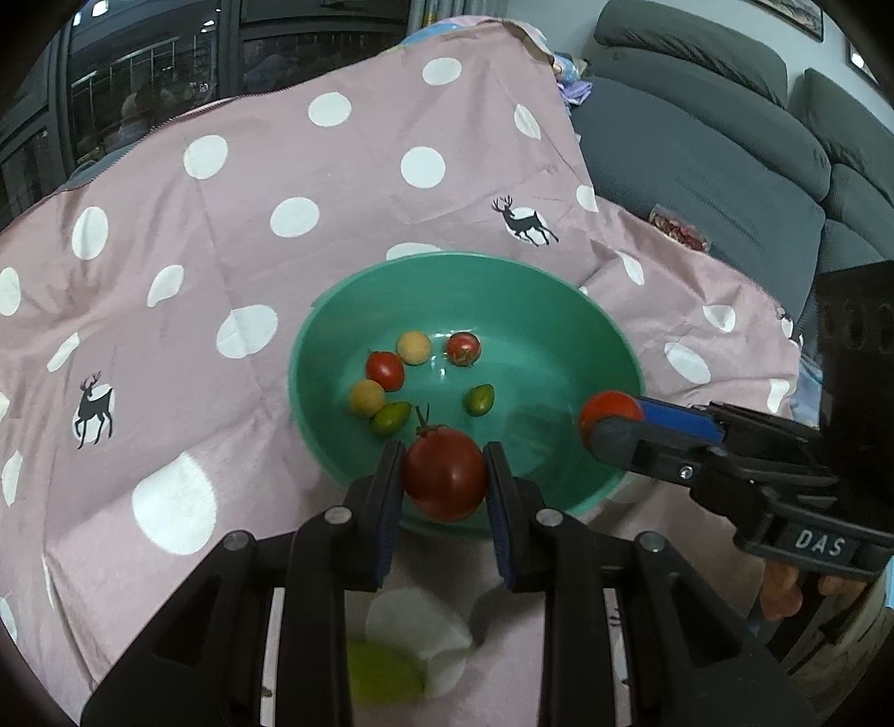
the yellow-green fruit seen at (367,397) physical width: 3 centimeters
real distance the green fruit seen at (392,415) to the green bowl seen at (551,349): 14 centimeters
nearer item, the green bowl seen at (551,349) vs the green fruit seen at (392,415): the green fruit
